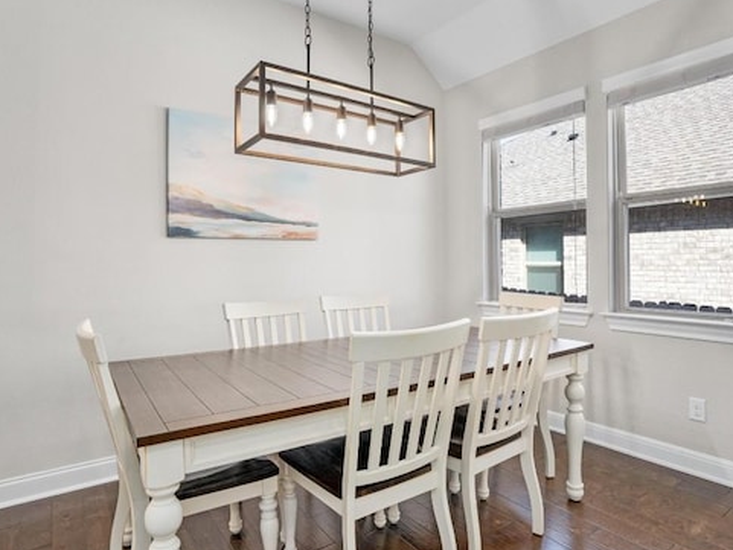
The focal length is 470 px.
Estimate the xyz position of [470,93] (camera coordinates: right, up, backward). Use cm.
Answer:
(89, 155, -390)

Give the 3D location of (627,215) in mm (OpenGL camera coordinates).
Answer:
(1679, 384, -2946)

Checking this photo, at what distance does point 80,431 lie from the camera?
260 centimetres

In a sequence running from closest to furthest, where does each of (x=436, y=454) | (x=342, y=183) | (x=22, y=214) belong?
(x=436, y=454), (x=22, y=214), (x=342, y=183)

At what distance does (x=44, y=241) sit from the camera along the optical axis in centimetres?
249

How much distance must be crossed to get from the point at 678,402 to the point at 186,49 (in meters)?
3.62

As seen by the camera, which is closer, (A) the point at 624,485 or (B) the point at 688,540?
(B) the point at 688,540

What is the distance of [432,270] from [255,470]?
8.84ft

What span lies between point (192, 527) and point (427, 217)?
2.86 m

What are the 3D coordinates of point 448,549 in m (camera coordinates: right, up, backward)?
(0.29, -0.97, -1.68)

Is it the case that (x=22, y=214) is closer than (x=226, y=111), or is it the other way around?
(x=22, y=214)

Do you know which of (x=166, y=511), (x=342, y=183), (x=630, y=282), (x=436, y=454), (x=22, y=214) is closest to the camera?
(x=166, y=511)

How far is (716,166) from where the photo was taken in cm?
251

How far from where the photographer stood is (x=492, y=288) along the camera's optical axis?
386 cm

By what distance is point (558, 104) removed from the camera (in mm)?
3215

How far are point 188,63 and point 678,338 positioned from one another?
3.38 meters

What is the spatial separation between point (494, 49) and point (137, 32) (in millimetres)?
2493

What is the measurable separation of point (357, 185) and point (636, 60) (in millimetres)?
2032

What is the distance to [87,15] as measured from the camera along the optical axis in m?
2.58

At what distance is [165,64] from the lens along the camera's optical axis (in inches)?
111

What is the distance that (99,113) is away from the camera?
2.62 m

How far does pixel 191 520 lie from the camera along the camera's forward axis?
2242 millimetres

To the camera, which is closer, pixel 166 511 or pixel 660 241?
pixel 166 511
